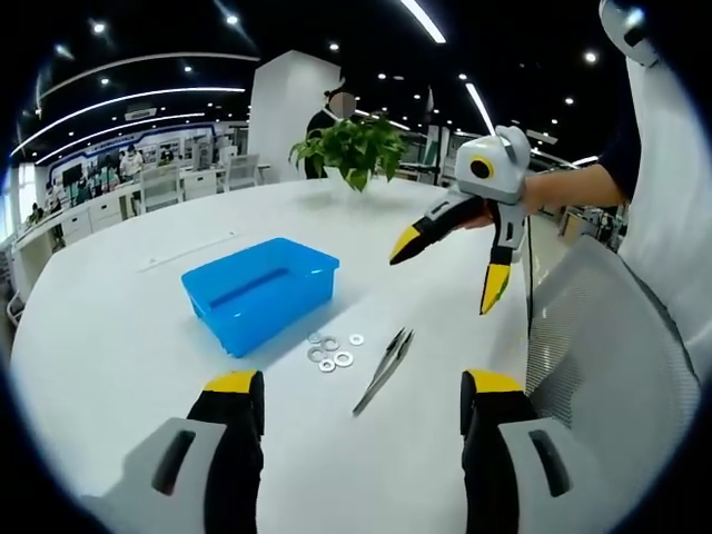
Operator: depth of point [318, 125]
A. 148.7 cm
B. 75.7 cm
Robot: A. 148.7 cm
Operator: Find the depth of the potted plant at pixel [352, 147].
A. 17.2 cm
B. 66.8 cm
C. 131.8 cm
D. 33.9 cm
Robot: B. 66.8 cm
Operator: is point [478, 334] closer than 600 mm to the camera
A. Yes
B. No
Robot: A. Yes
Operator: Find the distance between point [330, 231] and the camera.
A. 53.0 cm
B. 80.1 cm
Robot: A. 53.0 cm
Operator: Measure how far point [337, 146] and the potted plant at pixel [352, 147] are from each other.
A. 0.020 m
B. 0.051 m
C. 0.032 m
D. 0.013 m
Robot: B. 0.051 m
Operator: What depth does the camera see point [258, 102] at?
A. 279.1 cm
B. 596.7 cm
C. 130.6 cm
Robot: A. 279.1 cm
